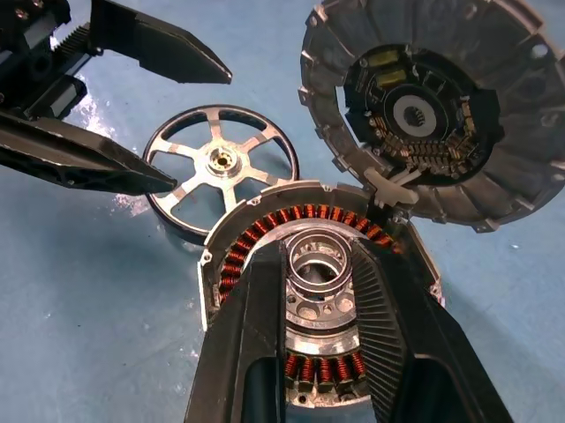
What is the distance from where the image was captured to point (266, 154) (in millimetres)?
234

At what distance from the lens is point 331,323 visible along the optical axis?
0.128 m

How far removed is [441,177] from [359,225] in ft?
0.147

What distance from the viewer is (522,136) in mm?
94

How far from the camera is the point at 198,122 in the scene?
21.9 cm

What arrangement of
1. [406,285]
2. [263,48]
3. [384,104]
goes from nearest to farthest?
[406,285]
[384,104]
[263,48]

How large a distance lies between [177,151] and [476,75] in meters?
0.151

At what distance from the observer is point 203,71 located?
196mm

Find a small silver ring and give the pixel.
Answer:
[319, 261]

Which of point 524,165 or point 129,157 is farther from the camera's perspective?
point 129,157

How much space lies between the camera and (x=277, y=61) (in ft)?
1.018

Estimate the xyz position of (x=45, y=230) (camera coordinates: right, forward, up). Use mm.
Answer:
(-135, 201, -11)

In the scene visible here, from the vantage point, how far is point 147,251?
7.44 inches

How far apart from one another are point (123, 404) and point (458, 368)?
13.9 centimetres

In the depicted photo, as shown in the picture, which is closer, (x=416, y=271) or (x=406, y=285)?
(x=406, y=285)

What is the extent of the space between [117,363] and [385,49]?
6.46 inches

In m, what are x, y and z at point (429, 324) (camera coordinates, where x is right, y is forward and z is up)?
(0.029, 0.066, -0.022)

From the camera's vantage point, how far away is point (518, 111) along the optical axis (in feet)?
0.296
